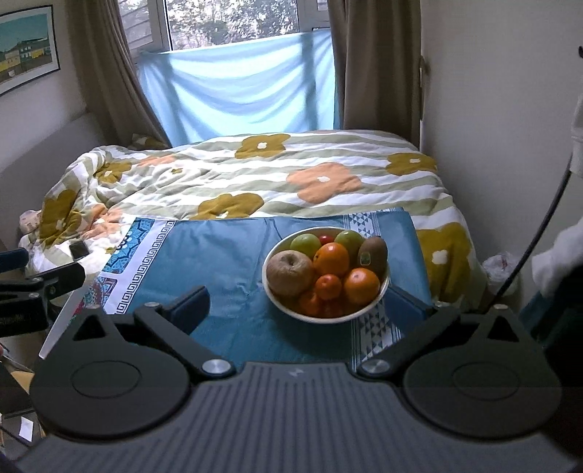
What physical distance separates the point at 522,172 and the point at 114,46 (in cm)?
218.6

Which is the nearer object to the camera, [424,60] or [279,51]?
[424,60]

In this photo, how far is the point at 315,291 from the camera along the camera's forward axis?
0.37 m

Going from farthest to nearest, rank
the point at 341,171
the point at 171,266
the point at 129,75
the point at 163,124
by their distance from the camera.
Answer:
the point at 163,124, the point at 129,75, the point at 341,171, the point at 171,266

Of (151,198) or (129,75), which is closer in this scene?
(151,198)

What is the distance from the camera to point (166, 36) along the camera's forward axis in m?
1.32

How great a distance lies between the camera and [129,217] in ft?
3.32

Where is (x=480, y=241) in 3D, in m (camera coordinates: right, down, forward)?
(0.762, 0.075, 0.929)

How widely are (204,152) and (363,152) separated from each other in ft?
2.69

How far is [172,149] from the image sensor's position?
56.89 inches

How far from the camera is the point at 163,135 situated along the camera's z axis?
1713 millimetres

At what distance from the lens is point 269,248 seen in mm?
515

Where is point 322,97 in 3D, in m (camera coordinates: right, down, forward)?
(0.177, -0.806, 1.604)

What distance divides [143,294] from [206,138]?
5.088ft

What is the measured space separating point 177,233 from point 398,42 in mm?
1449

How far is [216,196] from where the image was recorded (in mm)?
1048

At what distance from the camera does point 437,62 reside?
104.7 cm
